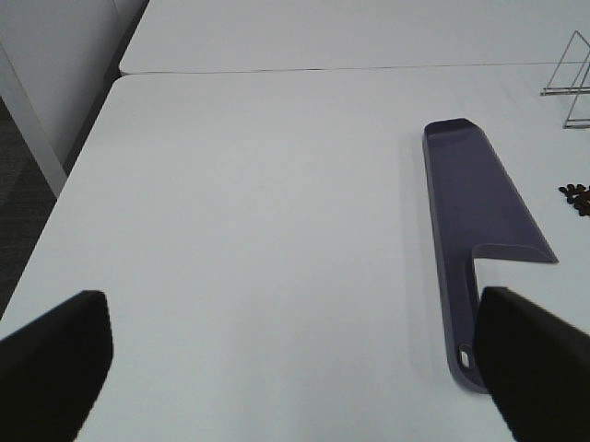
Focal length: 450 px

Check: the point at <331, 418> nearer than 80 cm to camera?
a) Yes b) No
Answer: a
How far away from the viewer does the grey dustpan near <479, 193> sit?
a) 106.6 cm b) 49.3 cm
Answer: b
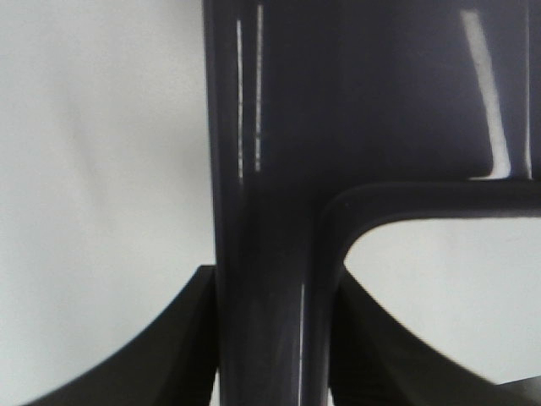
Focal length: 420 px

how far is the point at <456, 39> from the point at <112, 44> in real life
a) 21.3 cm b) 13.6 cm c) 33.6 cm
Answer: b
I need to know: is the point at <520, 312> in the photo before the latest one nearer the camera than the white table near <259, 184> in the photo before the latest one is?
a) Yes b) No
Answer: a
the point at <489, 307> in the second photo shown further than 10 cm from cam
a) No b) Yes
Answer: b
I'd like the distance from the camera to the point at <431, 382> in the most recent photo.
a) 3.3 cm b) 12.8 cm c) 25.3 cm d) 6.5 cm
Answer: d
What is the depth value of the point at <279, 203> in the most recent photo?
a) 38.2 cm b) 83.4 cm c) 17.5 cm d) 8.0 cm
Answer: c
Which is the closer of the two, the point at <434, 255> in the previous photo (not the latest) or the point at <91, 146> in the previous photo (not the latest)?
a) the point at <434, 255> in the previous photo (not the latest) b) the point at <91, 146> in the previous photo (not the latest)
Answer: a
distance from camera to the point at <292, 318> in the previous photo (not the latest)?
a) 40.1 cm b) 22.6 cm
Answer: a
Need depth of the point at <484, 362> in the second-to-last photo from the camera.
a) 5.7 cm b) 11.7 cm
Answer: b
